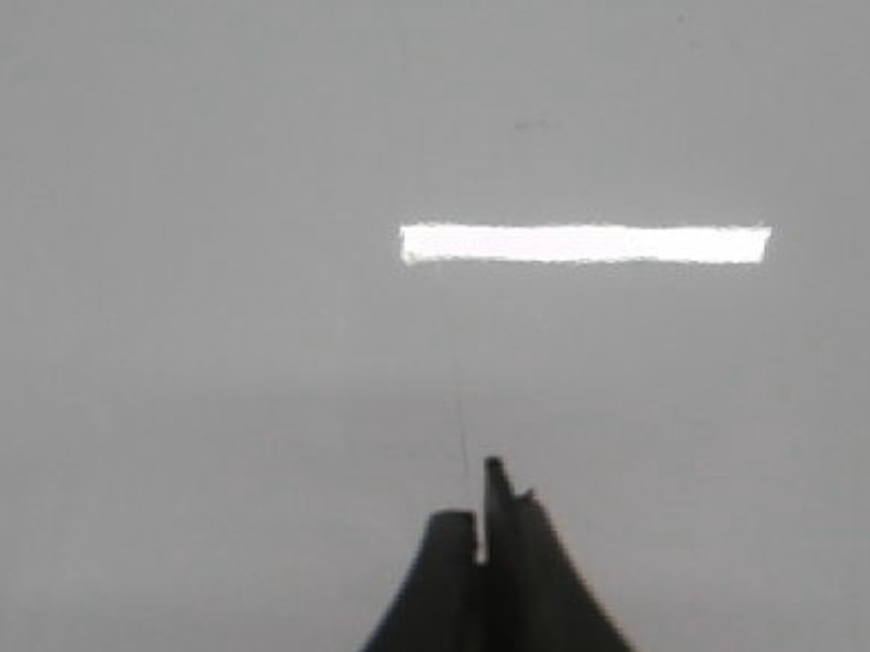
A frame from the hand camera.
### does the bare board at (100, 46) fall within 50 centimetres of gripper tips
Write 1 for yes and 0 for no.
1

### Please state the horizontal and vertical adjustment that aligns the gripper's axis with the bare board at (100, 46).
left by 11.0 centimetres / up by 2.5 centimetres

